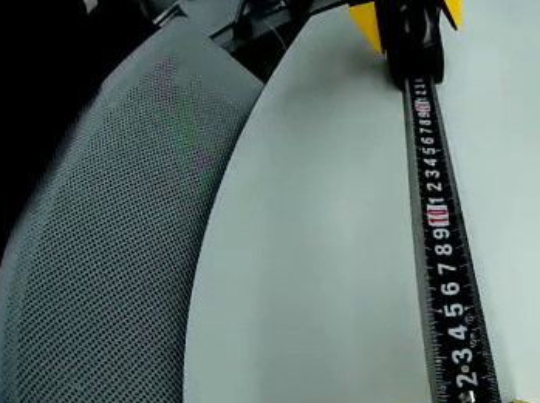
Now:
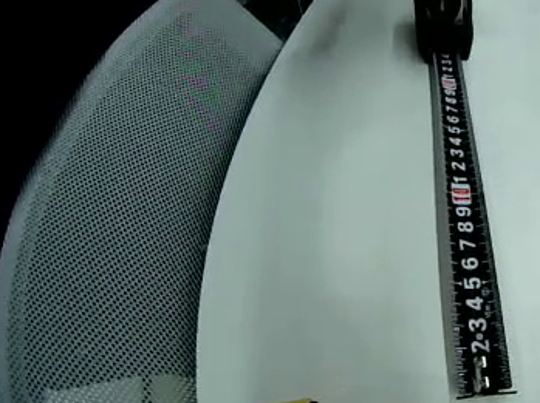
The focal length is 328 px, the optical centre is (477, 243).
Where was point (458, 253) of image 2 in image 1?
[437, 278]
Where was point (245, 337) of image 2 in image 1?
[228, 376]
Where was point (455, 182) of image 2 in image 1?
[431, 204]
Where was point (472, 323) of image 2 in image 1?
[456, 354]
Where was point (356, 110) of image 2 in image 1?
[334, 143]
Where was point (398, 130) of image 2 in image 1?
[375, 159]
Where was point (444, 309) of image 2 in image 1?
[425, 340]
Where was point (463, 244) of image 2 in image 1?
[442, 268]
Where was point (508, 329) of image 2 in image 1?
[496, 358]
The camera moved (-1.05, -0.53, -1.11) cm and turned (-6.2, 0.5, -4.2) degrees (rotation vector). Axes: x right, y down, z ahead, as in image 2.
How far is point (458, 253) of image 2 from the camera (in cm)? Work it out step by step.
In image 1: (437, 278)
Lens distortion: small
Corrected for the turn = (437, 278) rotated by (6.2, -0.5, 4.2) degrees = (433, 239)
Disparity in x = 433 - 458 = -25 px
Pixels from centre = 433 - 477 = -44 px
Depth = (focal length * move right - pixels from centre * move ahead) / disparity = (328 * (-1.05) - (-44) * (-1.11)) / (-25) = (-344.4 - 48.84) / (-25) = -393.24 / (-25) = 15.7 cm
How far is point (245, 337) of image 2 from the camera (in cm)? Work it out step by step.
In image 1: (228, 376)
Lens distortion: too large to triangulate
Estimated depth ~ 14.7 cm
